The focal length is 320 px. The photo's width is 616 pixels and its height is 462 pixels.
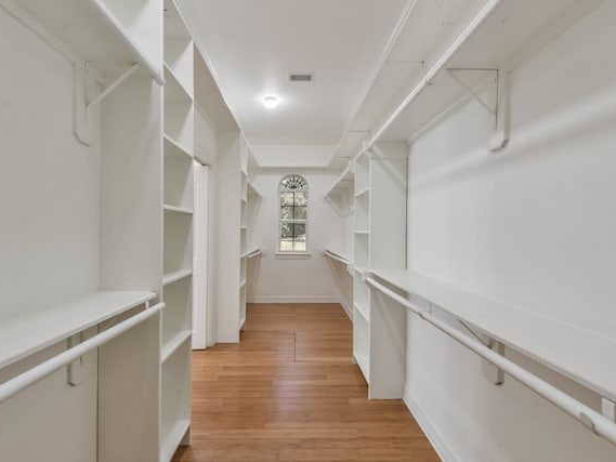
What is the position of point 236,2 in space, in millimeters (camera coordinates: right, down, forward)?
(-477, -1515, 2087)

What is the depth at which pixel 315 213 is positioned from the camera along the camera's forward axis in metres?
5.66

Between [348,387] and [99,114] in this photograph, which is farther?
[348,387]

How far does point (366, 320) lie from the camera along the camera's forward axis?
9.12 feet

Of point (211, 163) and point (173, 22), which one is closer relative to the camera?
point (173, 22)

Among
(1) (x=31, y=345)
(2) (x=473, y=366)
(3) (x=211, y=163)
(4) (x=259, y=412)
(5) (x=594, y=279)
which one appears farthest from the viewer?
(3) (x=211, y=163)

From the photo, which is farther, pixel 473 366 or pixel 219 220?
pixel 219 220

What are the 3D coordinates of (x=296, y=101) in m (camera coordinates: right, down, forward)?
(-0.15, -1.52, 3.70)

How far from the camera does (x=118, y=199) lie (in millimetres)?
1354

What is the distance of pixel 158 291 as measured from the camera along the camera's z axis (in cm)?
138

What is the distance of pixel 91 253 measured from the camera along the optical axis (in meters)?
1.29

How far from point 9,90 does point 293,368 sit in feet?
8.80

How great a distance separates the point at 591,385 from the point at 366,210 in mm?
2484

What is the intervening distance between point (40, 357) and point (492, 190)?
6.00 ft

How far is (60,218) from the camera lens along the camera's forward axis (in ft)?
3.68

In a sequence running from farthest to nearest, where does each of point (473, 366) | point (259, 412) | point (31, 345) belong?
point (259, 412) > point (473, 366) > point (31, 345)

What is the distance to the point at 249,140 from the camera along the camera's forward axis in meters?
5.19

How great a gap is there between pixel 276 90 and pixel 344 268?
291cm

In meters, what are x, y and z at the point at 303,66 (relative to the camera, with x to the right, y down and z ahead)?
(-0.05, -1.51, 2.92)

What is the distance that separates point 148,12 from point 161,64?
21 centimetres

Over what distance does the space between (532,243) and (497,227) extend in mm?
207

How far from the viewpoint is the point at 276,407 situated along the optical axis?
7.33 ft

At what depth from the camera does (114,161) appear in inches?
53.5
